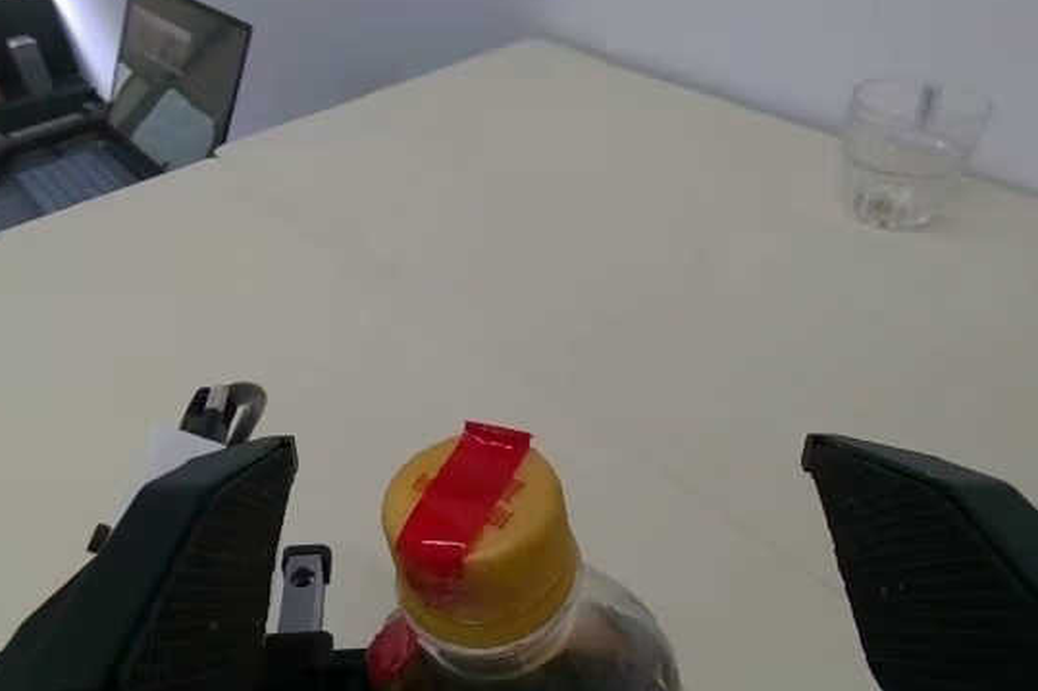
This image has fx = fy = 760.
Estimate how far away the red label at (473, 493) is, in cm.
11.2
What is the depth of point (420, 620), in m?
0.113
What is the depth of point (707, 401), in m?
0.405
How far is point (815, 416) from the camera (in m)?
0.393
